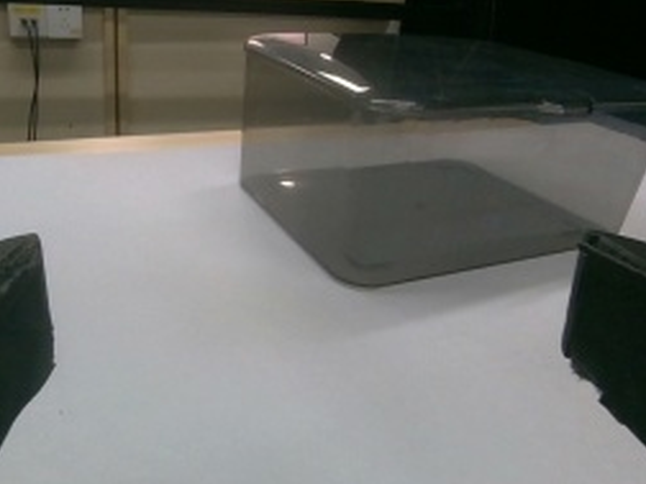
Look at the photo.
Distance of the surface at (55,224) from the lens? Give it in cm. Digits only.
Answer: 31.4
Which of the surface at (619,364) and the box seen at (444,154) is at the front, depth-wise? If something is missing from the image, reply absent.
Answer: surface at (619,364)
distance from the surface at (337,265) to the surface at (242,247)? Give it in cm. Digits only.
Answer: 5.9
